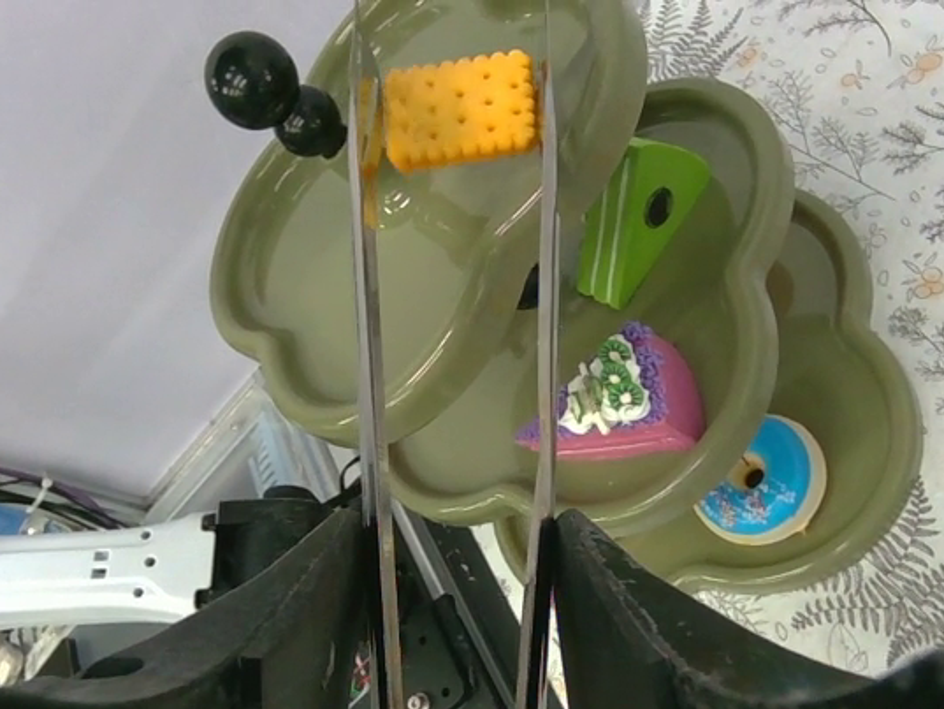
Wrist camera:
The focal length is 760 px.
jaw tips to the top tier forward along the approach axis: 0.14 metres
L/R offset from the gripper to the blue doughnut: 0.15 metres to the right
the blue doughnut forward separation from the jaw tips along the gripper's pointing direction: 0.13 metres
